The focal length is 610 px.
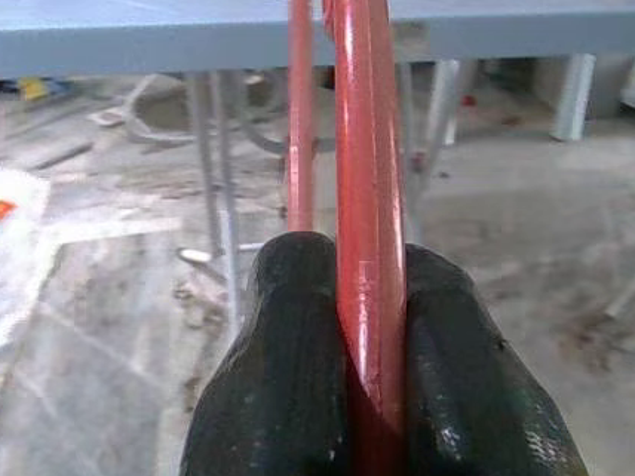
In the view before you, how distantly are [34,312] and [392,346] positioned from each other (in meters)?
1.261

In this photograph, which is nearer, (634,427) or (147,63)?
(147,63)

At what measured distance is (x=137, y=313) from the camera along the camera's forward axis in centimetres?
118.6

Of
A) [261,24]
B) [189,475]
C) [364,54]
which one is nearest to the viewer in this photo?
[189,475]

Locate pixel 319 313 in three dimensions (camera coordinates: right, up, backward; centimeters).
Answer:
(0.0, -0.8, -6.8)

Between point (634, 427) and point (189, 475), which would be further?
point (634, 427)

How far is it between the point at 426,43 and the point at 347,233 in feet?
1.641

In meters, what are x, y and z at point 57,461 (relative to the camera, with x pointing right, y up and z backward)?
(-0.405, -0.348, -0.929)

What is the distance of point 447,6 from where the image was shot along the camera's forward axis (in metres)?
0.557

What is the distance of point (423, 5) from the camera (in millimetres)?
555

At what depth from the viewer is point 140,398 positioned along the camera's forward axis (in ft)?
3.354

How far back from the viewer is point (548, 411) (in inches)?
2.33

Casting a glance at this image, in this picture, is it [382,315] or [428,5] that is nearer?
[382,315]

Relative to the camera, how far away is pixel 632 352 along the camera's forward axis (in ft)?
3.604

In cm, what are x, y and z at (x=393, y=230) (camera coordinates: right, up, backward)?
(0.9, 0.1, -7.5)

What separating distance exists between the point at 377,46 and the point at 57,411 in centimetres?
106.2

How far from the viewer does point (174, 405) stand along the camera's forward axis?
3.323 ft

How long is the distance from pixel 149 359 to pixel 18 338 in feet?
0.857

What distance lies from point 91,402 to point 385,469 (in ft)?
3.481

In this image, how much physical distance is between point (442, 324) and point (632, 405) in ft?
3.620

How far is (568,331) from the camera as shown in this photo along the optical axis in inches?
44.69

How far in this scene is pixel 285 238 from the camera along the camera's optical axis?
82mm

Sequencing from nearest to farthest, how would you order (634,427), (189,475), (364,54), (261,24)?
(189,475) → (364,54) → (261,24) → (634,427)
